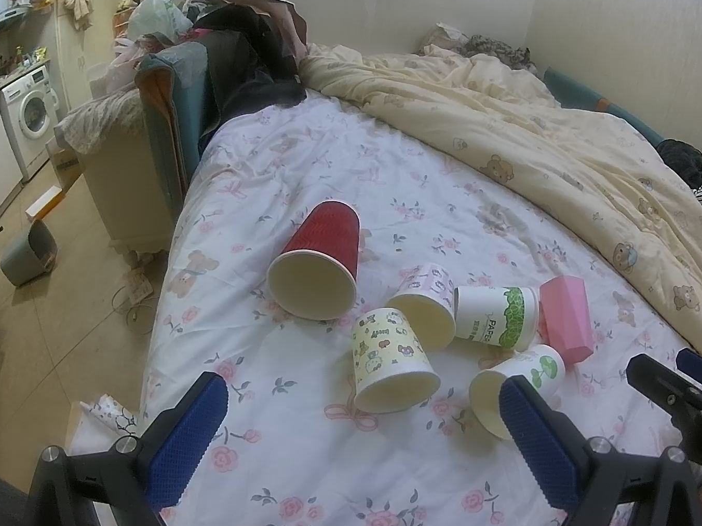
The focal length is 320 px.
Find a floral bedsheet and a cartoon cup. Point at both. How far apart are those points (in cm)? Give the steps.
Floral bedsheet: pixel (414, 510), depth ≈ 20.2 cm
Cartoon cup: pixel (396, 376), depth ≈ 22.1 cm
Gap across the image ≈ 11.1 cm
Depth gap = 22.1 - 20.2 = 1.9 cm
Total distance = sqrt(gap across the image^2 + depth gap^2) = sqrt(11.1^2 + 1.9^2) = 11.3 cm
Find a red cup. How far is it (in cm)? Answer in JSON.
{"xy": [310, 278], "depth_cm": 28.5}
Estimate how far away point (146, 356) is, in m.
0.724
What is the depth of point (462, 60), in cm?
105.4
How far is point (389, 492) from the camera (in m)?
0.212
